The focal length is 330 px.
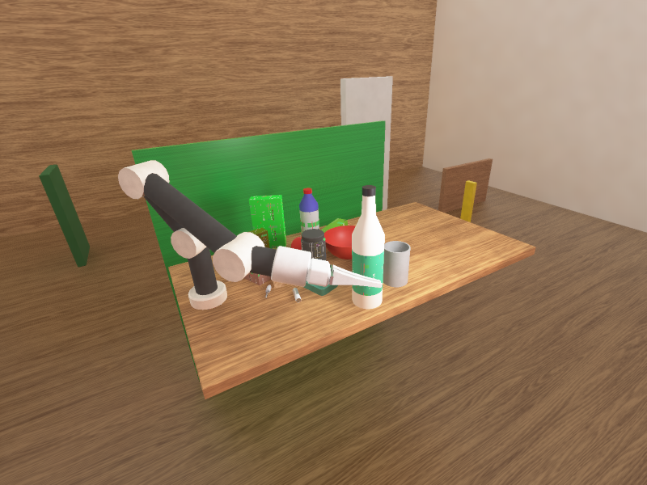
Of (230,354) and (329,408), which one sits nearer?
(230,354)

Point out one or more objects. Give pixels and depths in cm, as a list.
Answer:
- mug [396,263]: 86.8 cm
- bottle [309,211]: 114.6 cm
- box [269,217]: 109.3 cm

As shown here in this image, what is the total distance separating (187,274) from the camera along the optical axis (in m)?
1.01

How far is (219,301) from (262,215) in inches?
13.55

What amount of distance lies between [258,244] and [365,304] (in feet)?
1.04

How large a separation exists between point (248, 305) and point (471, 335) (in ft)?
4.61

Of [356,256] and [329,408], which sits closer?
[356,256]

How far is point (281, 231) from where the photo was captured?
3.661 feet

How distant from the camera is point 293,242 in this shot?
106.0 centimetres

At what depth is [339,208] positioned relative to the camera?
161.7 cm

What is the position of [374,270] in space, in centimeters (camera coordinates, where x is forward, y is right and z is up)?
(77.3, 12.0, -6.5)

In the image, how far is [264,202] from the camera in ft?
3.51

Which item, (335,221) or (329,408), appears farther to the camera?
(329,408)

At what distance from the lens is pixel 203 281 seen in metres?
0.83

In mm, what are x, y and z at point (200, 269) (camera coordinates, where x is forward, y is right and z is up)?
(813, -302, -67)

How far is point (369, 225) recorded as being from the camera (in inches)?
29.01

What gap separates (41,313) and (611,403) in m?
3.14

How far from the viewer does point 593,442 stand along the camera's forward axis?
1.25 m
